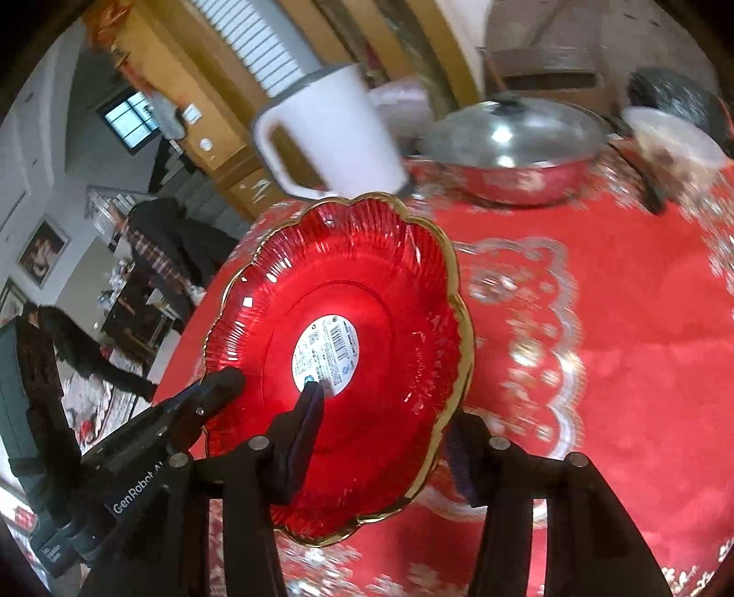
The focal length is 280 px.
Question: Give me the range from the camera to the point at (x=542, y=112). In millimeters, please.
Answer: 269 mm.

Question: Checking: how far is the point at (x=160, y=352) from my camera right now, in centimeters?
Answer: 252.4 cm.

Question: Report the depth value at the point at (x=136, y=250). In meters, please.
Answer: 0.743 m.

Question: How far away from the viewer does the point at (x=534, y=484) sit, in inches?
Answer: 2.4 in.

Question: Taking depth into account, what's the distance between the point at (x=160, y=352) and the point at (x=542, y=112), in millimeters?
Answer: 3573 mm.

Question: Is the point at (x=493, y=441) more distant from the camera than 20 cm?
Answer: No.

